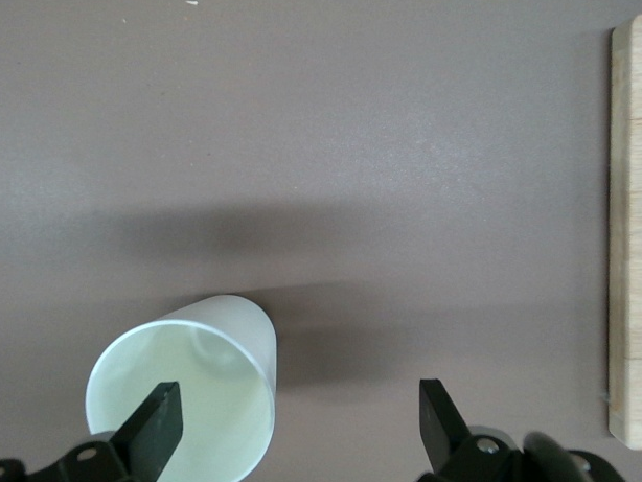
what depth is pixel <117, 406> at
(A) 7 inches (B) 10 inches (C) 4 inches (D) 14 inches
A
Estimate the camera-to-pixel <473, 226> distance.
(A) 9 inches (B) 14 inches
A
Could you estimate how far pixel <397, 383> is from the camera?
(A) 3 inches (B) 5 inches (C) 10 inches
C
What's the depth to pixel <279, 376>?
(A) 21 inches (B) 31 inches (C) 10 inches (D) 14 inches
C
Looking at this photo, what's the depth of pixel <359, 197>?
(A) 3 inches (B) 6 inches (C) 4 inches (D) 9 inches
D
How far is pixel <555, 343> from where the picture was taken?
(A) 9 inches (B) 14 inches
A
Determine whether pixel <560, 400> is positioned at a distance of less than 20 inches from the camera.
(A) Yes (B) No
A
